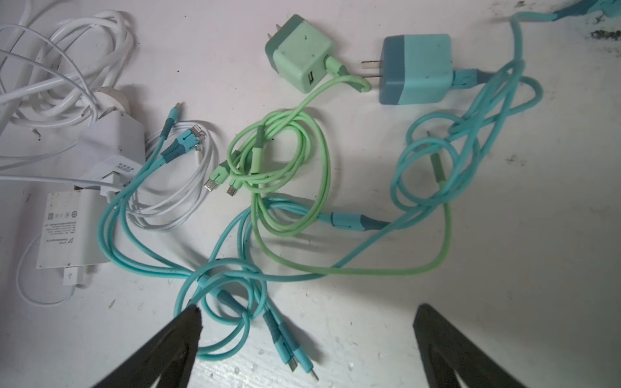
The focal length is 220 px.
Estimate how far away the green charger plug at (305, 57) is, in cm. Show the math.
True size ≈ 5.1 cm
Opposite edges: (276, 32), (325, 74)
Size in pixels = √((325 - 276)² + (74 - 32)²) = 65 px
Depth = focal length × true size / size in pixels = 220 × 5.1 / 65 = 17.3 cm
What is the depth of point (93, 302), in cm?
18.9
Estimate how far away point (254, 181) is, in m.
0.164
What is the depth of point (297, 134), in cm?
17.7
